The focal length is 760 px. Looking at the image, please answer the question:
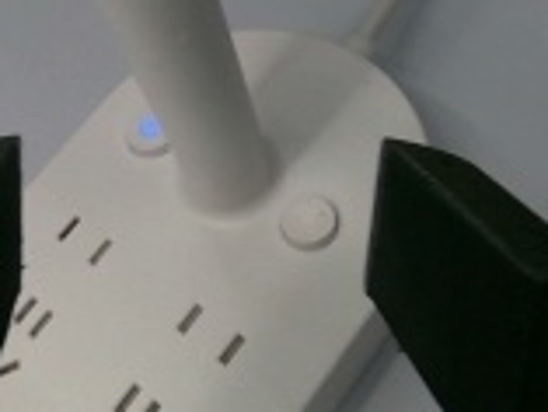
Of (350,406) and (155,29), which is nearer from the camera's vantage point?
(155,29)

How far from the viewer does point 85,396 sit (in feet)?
0.594

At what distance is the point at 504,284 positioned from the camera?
80 mm

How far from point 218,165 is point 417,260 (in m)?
0.090

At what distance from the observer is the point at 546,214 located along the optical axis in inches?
8.57

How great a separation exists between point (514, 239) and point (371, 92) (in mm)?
130

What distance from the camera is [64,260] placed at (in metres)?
0.198

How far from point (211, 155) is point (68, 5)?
0.140 m

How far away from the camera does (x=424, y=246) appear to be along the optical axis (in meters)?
0.095

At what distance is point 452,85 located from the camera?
0.785 feet

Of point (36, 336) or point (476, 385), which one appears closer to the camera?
point (476, 385)

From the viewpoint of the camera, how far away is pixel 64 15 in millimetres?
279

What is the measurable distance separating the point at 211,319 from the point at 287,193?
0.122 ft

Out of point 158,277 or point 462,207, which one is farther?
point 158,277

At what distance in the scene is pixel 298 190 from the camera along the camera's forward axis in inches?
7.72

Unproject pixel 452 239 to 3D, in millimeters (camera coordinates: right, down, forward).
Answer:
(19, 3, 89)

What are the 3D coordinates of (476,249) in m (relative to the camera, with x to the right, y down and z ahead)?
(0.020, 0.004, 0.085)

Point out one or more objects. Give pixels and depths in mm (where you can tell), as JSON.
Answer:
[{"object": "plain white button", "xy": [312, 225], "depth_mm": 190}, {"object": "blue-lit button", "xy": [144, 134]}]
